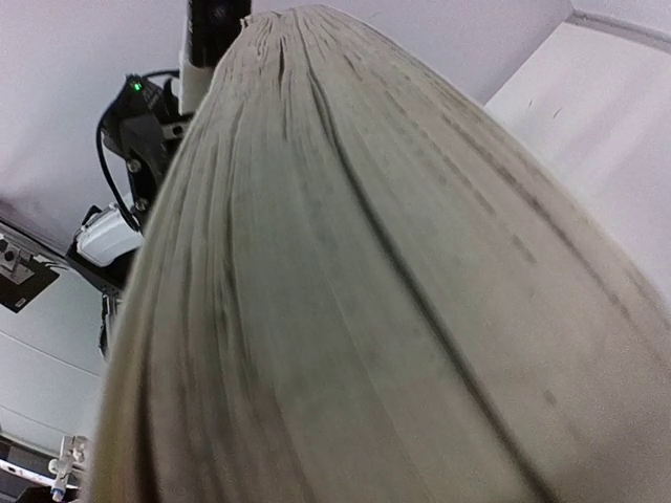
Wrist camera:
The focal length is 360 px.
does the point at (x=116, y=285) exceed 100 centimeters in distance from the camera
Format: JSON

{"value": false}

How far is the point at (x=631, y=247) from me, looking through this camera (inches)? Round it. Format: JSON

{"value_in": 11}

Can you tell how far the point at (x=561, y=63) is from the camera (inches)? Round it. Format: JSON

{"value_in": 18}

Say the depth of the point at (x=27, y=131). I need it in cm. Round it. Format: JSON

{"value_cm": 48}

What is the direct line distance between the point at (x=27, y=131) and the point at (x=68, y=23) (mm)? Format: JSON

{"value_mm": 220}

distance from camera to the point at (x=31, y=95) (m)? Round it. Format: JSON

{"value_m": 0.45}

